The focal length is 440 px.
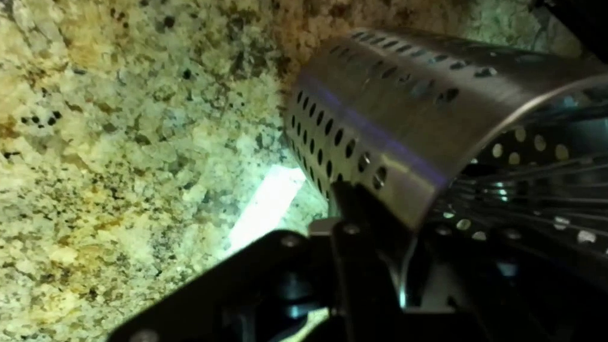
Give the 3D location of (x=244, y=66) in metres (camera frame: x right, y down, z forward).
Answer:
(-0.037, -0.065, 0.275)

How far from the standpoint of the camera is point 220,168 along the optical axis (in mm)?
297

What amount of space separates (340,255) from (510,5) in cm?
26.7

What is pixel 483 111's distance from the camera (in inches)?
5.01

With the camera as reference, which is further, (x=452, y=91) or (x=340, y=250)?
(x=452, y=91)

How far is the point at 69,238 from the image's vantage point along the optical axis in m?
0.29

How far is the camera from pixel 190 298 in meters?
0.10

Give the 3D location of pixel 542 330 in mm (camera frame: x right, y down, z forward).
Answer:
(43, 29, 81)

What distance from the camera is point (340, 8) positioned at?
0.28 m

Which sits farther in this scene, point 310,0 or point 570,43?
point 570,43

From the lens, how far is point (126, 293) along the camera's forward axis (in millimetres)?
315

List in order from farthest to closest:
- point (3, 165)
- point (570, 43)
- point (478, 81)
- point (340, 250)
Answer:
1. point (570, 43)
2. point (3, 165)
3. point (478, 81)
4. point (340, 250)

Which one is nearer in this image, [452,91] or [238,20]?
[452,91]

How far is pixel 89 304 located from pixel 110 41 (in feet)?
0.62

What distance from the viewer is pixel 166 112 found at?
0.896 feet

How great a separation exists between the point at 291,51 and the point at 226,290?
0.21m

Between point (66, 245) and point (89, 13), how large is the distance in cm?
15.3

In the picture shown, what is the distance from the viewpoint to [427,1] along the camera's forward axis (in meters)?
0.29

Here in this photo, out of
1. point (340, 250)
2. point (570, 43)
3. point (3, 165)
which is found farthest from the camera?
point (570, 43)

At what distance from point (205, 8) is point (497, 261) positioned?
21.3cm

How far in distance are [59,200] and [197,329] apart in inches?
9.23

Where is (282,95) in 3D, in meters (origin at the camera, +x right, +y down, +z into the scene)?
(-0.015, -0.049, 0.288)

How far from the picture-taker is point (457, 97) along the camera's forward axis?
0.454ft
